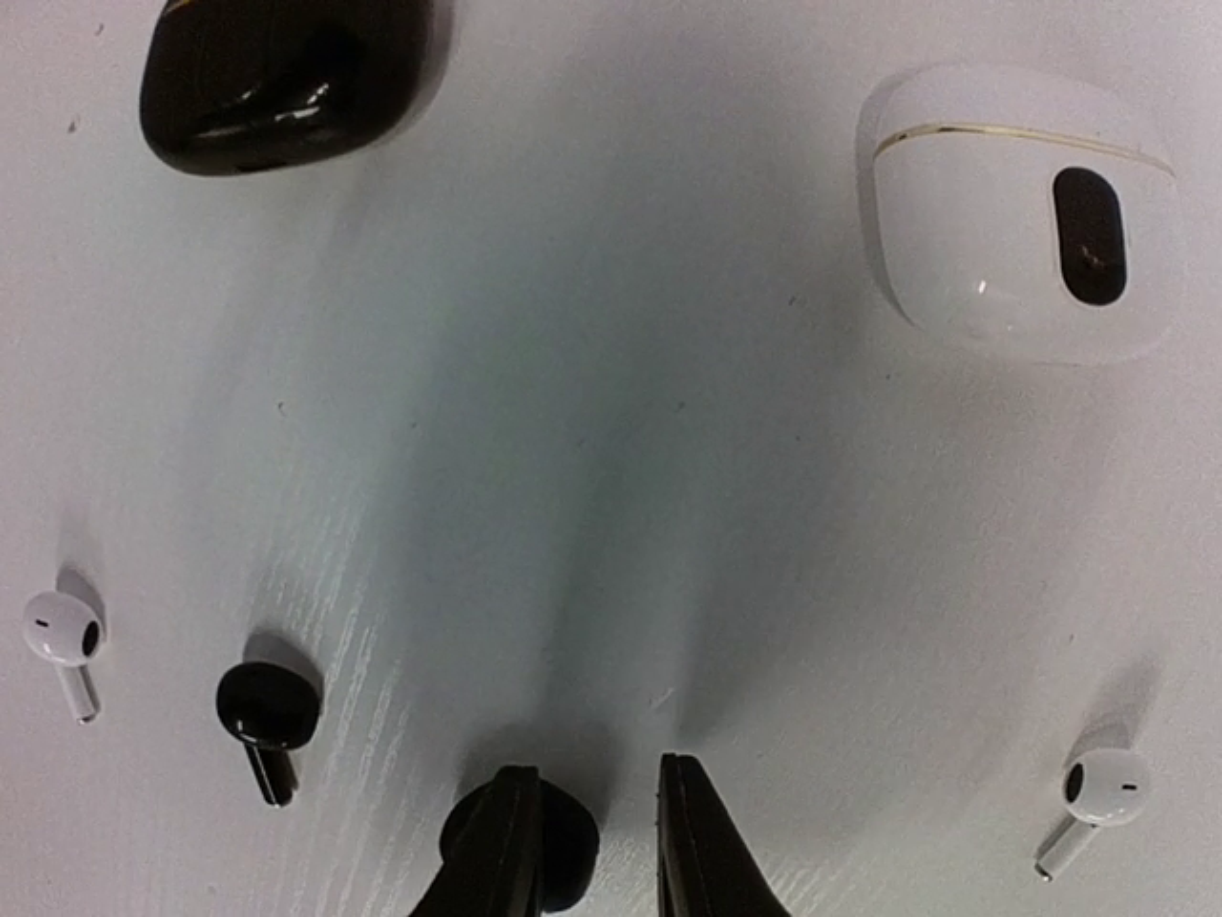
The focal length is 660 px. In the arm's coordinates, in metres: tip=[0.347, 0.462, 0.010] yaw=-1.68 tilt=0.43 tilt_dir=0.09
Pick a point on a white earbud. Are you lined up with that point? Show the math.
White earbud: at (62, 625)
Going straight down, the gripper lands at: (597, 770)
Offset right in the image: about -0.109 m
Offset up in the image: about 0.019 m
Image right, in the arm's axes = (cos(yaw), sin(yaw)) = (cos(-1.68), sin(-1.68)) = (-0.109, -0.994)
Image up, in the arm's axes = (-sin(yaw), cos(yaw)) = (0.994, -0.109)
Move = offset right * image right + offset up * image up = -0.109 * (-0.109, -0.994) + 0.019 * (0.994, -0.109) = (0.031, 0.106) m
New position = tip + move = (0.347, 0.462) + (0.031, 0.106) = (0.378, 0.568) m
Distance to move = sqrt(0.031^2 + 0.106^2) = 0.110 m
Lined up (within 0.02 m)? 0.110 >= 0.02, so no
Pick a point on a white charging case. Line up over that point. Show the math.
White charging case: at (1028, 209)
Going straight down, the gripper lands at: (597, 770)
Offset right in the image: about 0.060 m
Offset up in the image: about 0.085 m
Image right, in the arm's axes = (cos(yaw), sin(yaw)) = (cos(-1.68), sin(-1.68)) = (-0.109, -0.994)
Image up, in the arm's axes = (-sin(yaw), cos(yaw)) = (0.994, -0.109)
Move = offset right * image right + offset up * image up = 0.060 * (-0.109, -0.994) + 0.085 * (0.994, -0.109) = (0.078, -0.069) m
New position = tip + move = (0.347, 0.462) + (0.078, -0.069) = (0.425, 0.393) m
Distance to move = sqrt(0.078^2 + (-0.069)^2) = 0.104 m
Lined up before moving (within 0.02 m)? 0.104 >= 0.02, so no
